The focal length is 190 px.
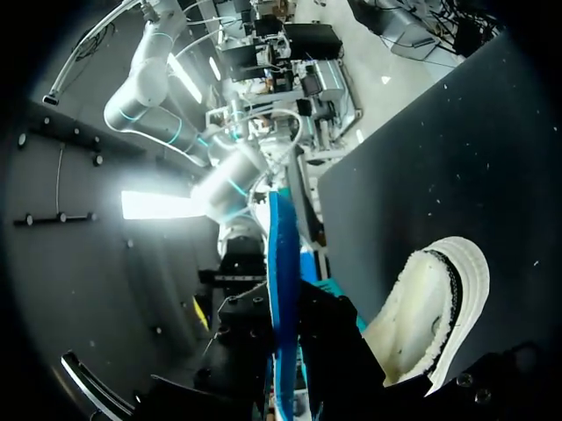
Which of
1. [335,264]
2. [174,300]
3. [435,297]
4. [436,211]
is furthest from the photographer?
[174,300]

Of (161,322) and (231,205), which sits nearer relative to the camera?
(231,205)

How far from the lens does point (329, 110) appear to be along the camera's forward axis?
1.844 m

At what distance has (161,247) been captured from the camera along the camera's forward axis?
2872 mm

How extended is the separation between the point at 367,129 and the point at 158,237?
141.49 inches

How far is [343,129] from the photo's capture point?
1.757m

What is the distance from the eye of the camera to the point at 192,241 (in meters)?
3.996

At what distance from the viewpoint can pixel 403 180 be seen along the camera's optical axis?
17.7 centimetres

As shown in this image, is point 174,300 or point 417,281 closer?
point 417,281

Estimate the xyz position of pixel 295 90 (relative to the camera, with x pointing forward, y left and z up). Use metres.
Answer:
(1.735, -0.101, 1.398)

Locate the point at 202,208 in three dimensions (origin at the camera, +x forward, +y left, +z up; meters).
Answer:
(0.375, 0.183, 0.016)

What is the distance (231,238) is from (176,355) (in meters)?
3.907

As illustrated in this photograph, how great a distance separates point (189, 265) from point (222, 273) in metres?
4.163

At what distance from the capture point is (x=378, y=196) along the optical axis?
0.248m

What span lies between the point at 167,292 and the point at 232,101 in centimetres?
333.3

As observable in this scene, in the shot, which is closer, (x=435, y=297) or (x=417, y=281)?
(x=435, y=297)

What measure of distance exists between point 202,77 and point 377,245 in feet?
19.541

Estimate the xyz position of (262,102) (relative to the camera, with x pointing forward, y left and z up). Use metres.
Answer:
(1.714, 0.260, 1.220)

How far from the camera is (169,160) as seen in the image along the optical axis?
10.483 ft

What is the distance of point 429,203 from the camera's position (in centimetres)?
13.9

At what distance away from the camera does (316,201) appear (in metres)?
1.264

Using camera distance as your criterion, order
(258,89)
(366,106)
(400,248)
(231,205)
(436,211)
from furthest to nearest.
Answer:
(258,89)
(366,106)
(231,205)
(400,248)
(436,211)

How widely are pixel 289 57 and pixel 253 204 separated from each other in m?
1.868
